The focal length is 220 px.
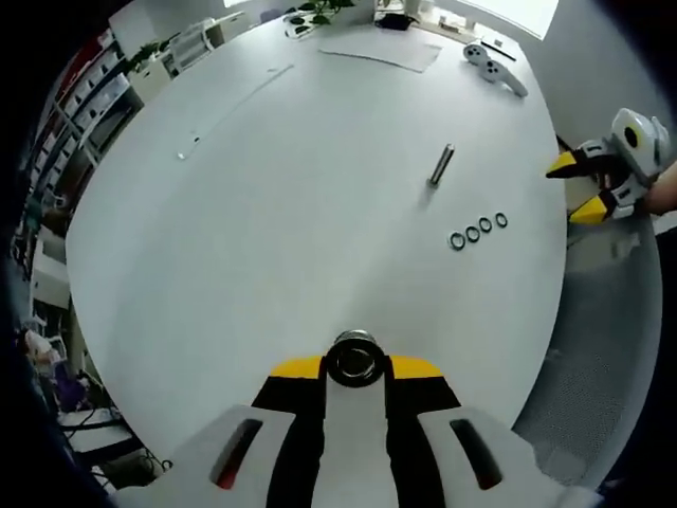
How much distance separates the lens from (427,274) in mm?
206

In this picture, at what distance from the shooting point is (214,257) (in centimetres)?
21.4

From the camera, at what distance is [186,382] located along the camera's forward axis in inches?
6.84

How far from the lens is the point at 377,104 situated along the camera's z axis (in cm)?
27.8

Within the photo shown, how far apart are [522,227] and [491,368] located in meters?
0.17

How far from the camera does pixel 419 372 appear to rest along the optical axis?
0.08 m

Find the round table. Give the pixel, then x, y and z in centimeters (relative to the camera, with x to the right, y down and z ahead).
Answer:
(264, 212), at (-9.4, -4.9, 22.8)

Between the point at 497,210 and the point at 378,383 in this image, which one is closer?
the point at 378,383

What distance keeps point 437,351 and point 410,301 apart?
56 mm

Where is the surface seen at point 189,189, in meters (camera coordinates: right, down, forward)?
(-0.226, -0.094, 0.243)

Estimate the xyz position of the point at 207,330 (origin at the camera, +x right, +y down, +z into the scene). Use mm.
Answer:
(-152, 78, 192)

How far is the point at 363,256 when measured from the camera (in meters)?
0.21

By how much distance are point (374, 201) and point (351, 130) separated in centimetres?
11.4

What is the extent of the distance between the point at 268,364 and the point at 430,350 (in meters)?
0.15

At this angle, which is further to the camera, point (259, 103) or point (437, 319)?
point (259, 103)

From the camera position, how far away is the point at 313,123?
10.49 inches

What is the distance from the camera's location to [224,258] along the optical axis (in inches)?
8.42

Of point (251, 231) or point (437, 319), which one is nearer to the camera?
point (437, 319)
